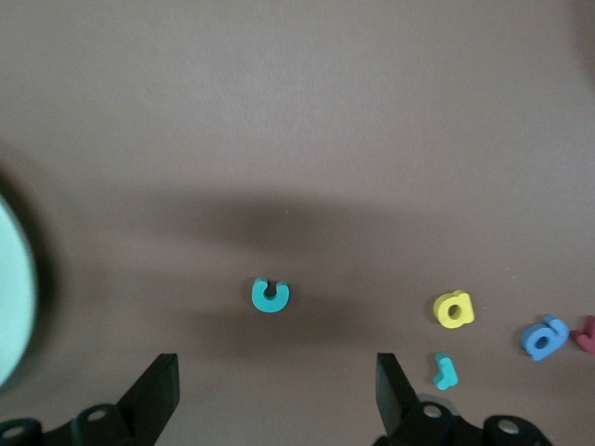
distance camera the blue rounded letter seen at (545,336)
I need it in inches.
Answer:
10.5
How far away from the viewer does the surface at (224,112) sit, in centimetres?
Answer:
21.8
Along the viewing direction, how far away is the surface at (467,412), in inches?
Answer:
11.0
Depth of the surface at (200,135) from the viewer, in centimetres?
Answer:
22.0
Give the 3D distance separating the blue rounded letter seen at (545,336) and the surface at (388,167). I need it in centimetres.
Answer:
17.8
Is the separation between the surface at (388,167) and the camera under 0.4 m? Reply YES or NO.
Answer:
YES
